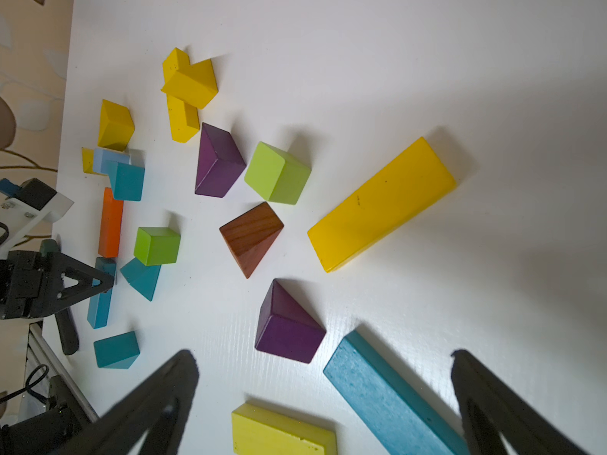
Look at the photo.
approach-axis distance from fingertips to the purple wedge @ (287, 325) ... 61 mm.
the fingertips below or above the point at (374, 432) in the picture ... Above.
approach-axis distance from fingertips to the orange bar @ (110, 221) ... 242 mm.
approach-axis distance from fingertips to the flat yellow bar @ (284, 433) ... 36 mm.
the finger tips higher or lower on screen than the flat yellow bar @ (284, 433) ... Higher.
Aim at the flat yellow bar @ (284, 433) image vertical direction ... Down.
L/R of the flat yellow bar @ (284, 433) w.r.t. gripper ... Left.
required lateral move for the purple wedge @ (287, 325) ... Left.
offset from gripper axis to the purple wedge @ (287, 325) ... 22 mm to the left and 47 mm down.
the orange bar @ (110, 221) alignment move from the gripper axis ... 282 mm to the left and 68 mm down.
